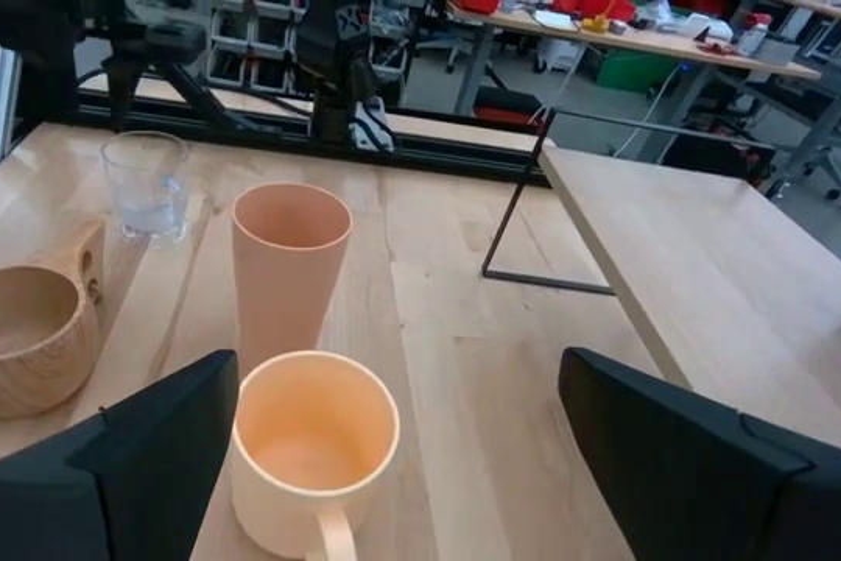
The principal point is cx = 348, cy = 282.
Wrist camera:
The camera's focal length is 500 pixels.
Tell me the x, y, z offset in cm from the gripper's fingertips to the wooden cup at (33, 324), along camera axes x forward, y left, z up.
24.7, 23.6, -1.1

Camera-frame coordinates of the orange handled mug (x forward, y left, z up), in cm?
30.7, 1.9, -7.9

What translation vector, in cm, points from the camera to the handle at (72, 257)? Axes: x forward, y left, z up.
35.0, 19.5, 1.8

